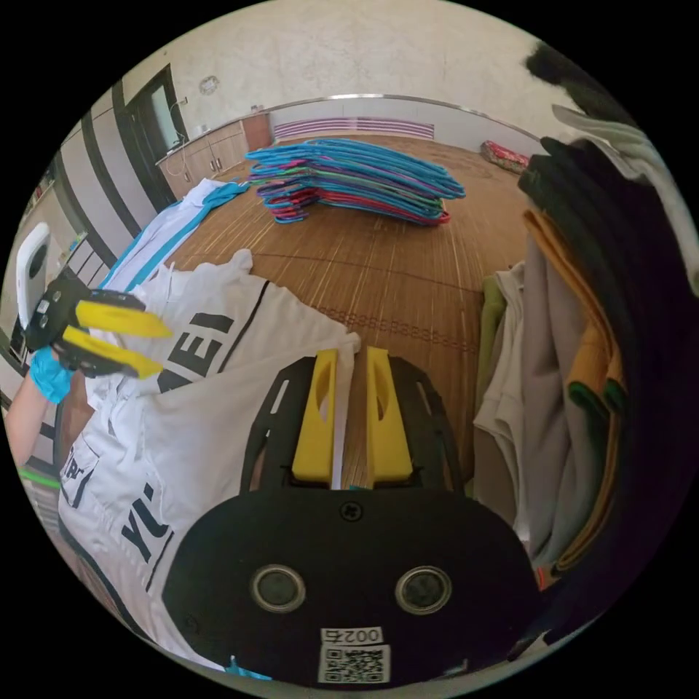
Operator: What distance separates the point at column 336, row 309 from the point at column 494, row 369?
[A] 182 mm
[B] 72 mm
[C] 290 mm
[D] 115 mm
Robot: [A] 182 mm
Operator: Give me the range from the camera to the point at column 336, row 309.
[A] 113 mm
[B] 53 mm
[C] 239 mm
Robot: [C] 239 mm
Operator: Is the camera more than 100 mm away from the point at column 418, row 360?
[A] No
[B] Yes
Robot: [B] Yes
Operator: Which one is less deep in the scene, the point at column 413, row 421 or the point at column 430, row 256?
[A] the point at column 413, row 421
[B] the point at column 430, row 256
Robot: [A] the point at column 413, row 421
